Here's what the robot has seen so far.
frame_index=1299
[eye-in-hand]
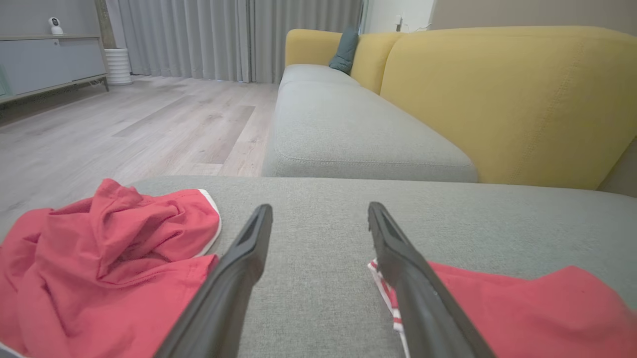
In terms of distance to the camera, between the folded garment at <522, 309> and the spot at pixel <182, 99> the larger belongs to the spot at pixel <182, 99>.
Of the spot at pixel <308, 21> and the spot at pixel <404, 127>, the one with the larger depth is the spot at pixel <308, 21>.
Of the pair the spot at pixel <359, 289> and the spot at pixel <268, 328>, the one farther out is the spot at pixel <359, 289>.
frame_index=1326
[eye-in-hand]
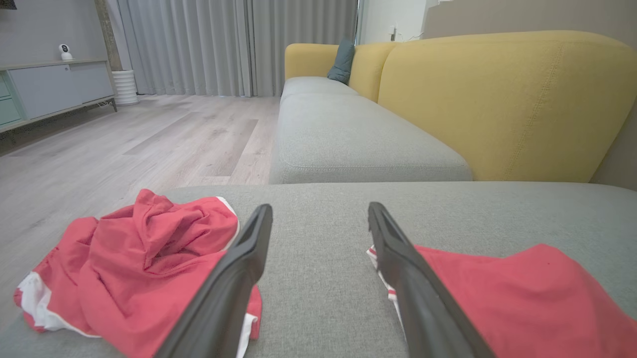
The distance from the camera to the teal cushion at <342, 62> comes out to 89.1 inches.
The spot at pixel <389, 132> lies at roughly 31.7 inches from the camera.
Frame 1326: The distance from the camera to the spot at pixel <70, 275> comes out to 8.7 inches.
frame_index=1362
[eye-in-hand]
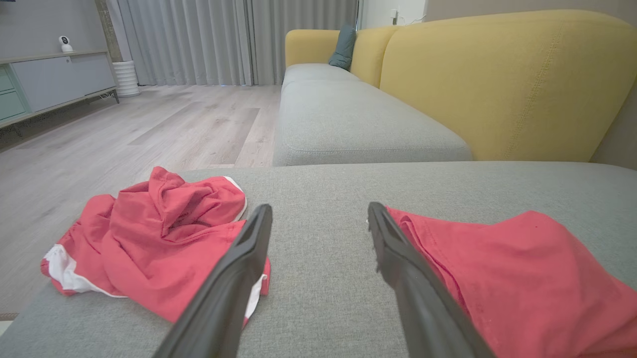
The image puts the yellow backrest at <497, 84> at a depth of 25.4 inches.
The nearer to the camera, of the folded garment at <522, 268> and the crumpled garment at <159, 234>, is the folded garment.
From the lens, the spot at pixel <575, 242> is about 8.2 inches away.
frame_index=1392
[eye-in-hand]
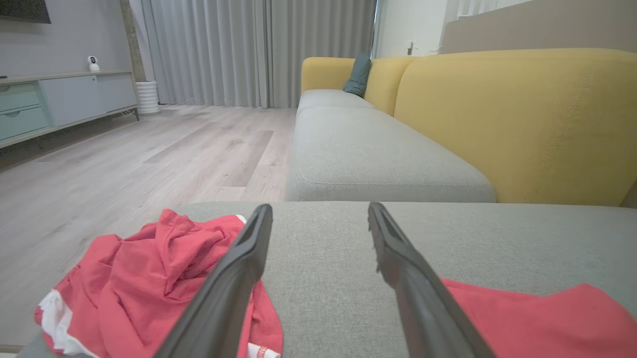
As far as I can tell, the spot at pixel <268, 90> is 138.8 inches from the camera.
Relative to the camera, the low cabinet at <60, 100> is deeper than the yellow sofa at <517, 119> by 40.7 inches.
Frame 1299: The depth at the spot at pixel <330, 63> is 90.8 inches.
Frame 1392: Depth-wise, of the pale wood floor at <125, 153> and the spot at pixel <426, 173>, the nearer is the spot at pixel <426, 173>.
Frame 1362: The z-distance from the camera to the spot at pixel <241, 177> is 16.7 inches.
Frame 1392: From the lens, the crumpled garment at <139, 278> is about 8.7 inches away.
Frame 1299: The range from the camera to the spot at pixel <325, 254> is 10.0 inches.
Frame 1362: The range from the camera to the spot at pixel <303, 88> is 48.7 inches.
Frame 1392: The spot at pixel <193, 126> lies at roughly 96.8 inches from the camera.
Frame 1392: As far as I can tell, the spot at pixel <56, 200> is 43.1 inches from the camera.
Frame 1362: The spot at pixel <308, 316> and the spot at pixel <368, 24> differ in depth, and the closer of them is the spot at pixel <308, 316>.
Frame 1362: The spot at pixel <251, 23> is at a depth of 123.8 inches.
